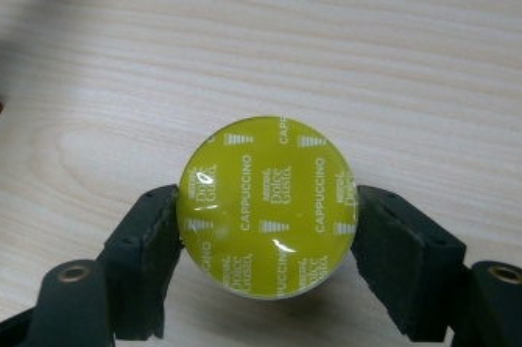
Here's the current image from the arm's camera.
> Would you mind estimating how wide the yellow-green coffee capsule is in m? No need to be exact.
0.05 m
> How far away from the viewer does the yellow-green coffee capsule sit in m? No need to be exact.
0.08 m
